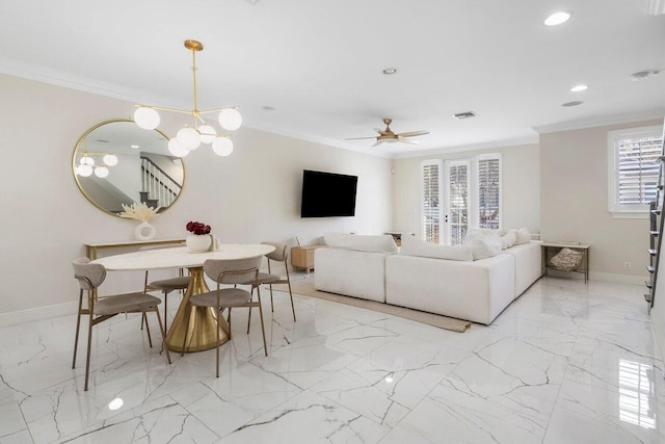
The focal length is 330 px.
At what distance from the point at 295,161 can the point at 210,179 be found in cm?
180

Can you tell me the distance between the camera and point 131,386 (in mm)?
2207

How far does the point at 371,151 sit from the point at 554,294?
4.90 metres

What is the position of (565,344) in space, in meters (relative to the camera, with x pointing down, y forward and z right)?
(1.03, 2.81, 1.96)

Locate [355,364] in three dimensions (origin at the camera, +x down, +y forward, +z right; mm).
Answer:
(1058, 2488, 174)

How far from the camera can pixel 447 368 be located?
2398mm

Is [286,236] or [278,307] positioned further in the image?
[286,236]

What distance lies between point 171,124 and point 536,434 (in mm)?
4839

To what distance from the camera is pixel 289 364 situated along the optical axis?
249 cm

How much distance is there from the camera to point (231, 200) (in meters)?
5.14

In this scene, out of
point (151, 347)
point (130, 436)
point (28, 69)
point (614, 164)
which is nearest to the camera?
point (130, 436)

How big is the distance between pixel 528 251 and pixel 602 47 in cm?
261

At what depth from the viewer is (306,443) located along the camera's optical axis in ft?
5.41

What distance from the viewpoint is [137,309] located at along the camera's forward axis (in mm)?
2418

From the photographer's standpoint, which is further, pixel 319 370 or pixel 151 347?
pixel 151 347

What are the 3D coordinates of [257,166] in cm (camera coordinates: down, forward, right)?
(-91, 551, -124)

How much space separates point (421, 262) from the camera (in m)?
3.64

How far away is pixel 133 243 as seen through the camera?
12.7ft

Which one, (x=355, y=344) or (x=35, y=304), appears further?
(x=35, y=304)

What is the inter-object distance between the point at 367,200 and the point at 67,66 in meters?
5.94

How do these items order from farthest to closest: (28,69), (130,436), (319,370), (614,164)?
1. (614,164)
2. (28,69)
3. (319,370)
4. (130,436)

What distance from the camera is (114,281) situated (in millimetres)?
3977

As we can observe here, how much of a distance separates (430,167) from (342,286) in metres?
5.06
